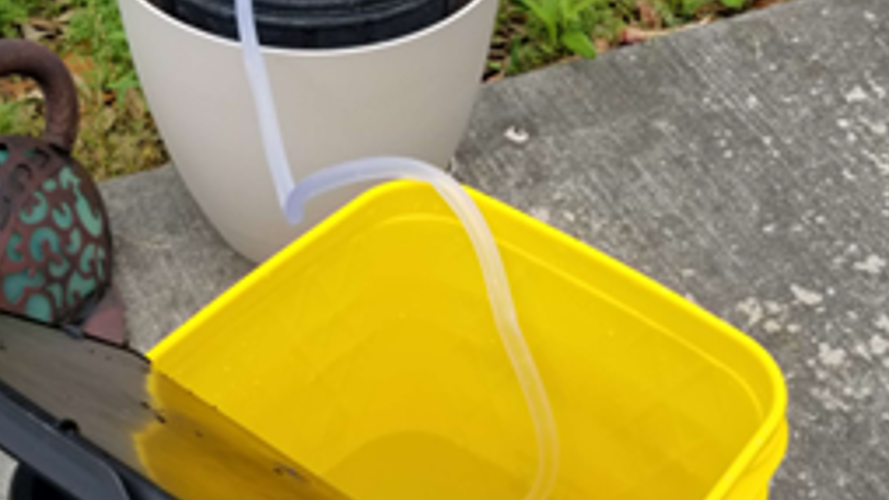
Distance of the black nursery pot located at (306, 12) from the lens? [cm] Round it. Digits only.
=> 114
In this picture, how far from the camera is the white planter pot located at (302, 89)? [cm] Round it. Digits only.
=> 116
